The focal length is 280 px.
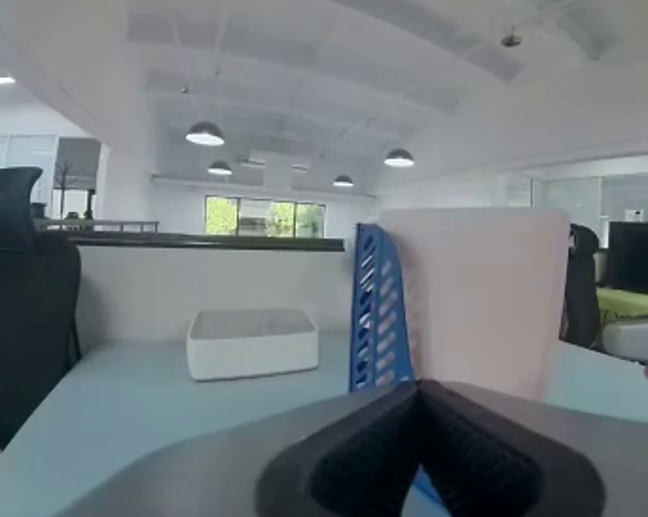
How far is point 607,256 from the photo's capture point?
4.290 ft

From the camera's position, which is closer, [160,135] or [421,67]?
[421,67]

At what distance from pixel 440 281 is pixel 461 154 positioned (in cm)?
474.4

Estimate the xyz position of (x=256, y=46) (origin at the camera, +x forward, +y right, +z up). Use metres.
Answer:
(3.592, -1.131, 2.955)

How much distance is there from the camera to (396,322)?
1.022 feet

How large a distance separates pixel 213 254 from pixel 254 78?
4640 mm

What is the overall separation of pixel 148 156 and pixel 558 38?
7168 mm

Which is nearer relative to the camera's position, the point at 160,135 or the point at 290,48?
the point at 290,48

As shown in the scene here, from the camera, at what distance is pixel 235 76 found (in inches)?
166.13

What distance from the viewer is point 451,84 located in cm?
365.7

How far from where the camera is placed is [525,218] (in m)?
0.207

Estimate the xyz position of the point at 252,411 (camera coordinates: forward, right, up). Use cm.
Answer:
(45.6, -12.4, -24.6)

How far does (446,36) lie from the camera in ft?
9.069

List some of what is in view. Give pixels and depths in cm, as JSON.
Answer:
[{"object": "folder", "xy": [467, 296], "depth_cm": 25.7}]

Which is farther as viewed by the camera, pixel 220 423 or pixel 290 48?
pixel 290 48

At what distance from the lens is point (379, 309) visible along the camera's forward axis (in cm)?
33.6

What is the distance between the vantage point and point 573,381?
17.12 inches

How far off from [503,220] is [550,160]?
3.807 m
